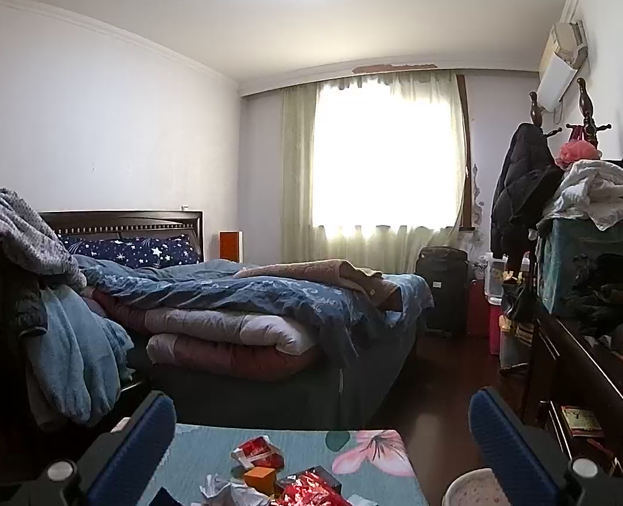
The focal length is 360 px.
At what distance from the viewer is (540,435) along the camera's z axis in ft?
0.245

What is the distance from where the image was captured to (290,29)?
105.93 inches

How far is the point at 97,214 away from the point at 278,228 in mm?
1945

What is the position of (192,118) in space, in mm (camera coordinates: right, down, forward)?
(-1166, -1337, 3263)

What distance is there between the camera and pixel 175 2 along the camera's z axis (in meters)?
2.068

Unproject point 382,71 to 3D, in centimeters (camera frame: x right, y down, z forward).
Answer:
(67.3, -180.7, 321.5)

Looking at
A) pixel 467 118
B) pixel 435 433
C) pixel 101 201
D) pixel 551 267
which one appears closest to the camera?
pixel 551 267

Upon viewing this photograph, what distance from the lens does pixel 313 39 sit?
9.446 feet

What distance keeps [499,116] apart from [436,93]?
2.080ft

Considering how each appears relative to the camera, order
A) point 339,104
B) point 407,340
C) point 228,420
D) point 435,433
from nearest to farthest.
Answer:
point 228,420 → point 435,433 → point 407,340 → point 339,104

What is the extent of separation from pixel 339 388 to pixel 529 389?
98.6 cm

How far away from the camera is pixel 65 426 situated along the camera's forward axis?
72.6cm

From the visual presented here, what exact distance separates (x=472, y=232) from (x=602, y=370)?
2.700m

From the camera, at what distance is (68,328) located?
31.35 inches

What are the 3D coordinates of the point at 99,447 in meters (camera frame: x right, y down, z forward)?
(-0.057, 0.049, 0.073)

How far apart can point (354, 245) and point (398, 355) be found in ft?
6.228

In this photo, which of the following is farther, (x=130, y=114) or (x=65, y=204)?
(x=130, y=114)

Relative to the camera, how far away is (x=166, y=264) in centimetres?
248.1

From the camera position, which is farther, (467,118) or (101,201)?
(467,118)

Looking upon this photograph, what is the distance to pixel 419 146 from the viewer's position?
3.215 meters

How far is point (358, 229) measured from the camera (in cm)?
350.7

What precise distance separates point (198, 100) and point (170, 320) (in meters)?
2.967
